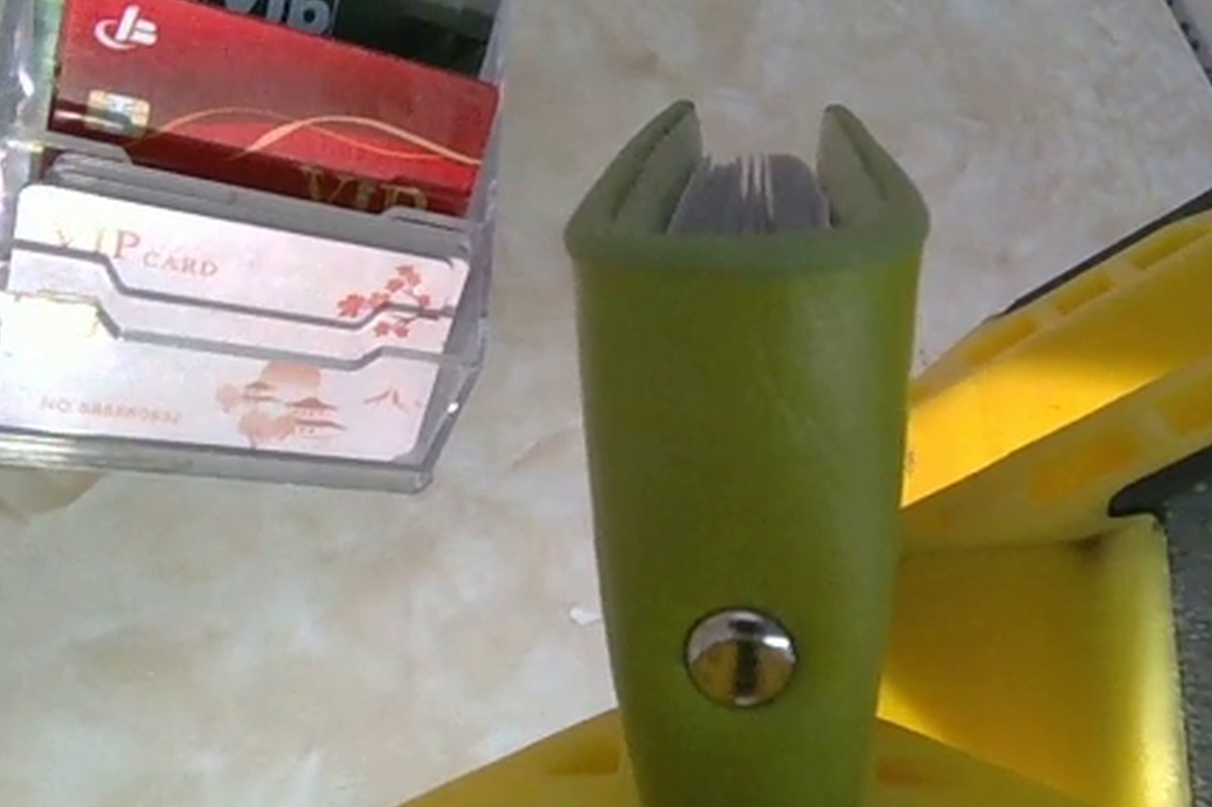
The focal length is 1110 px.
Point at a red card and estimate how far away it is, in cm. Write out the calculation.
Pixel: (215, 94)
Edge pixels: (244, 184), (288, 30)
Size in pixels = √((288 − 244)² + (184 − 30)²) = 160 px
Actual size ≈ 3.5 cm
Depth = focal length × actual size / size in pixels = 1110 × 3.5 / 160 = 24.3 cm
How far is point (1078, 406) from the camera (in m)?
0.136
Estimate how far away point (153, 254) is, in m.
0.225
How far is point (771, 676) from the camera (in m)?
0.060
